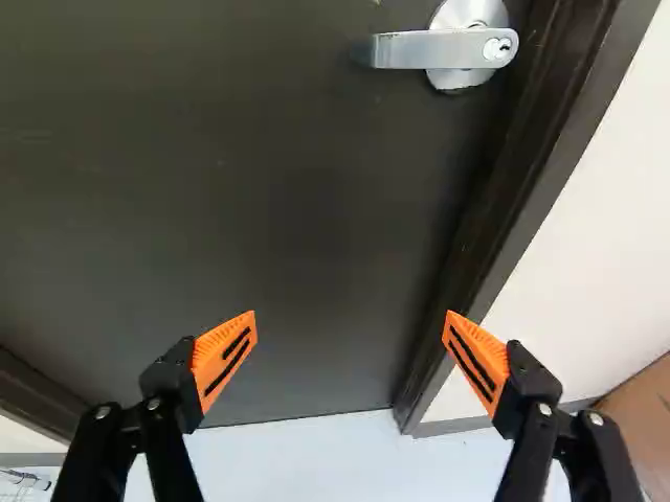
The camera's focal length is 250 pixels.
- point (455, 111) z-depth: 0.287 meters
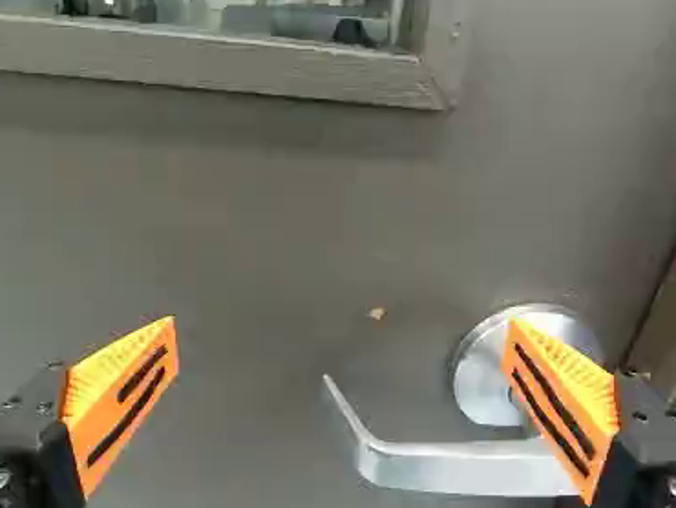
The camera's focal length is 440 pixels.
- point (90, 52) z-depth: 0.191 meters
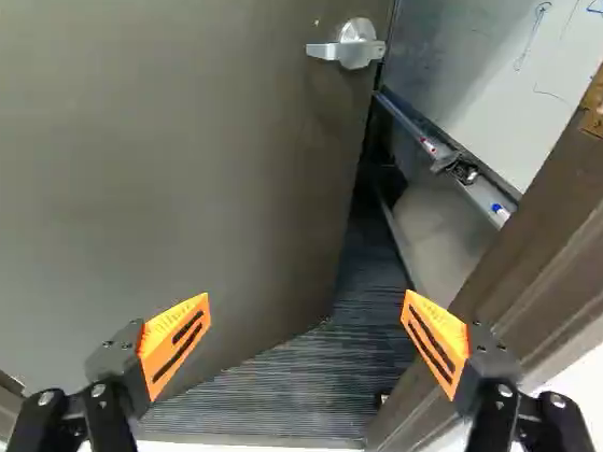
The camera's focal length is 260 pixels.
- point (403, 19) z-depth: 1.447 meters
